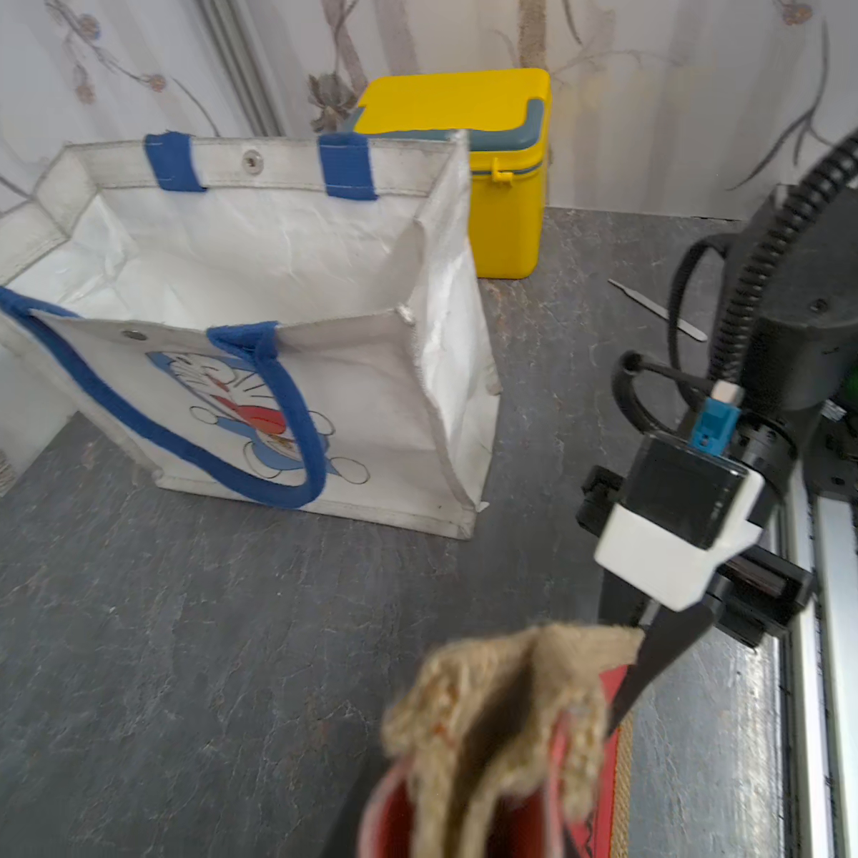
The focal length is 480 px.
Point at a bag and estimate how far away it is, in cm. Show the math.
Position in the image: (234, 245)
Opposite edges: (209, 139), (209, 495)
Apparent size = 495 - 139 = 356 px
Actual size: about 26.8 cm
Depth = focal length * actual size / apparent size = 480 * 26.8 / 356 = 36.1 cm
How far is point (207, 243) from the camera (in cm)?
36.7
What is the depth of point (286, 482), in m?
0.358
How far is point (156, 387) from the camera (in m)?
0.296
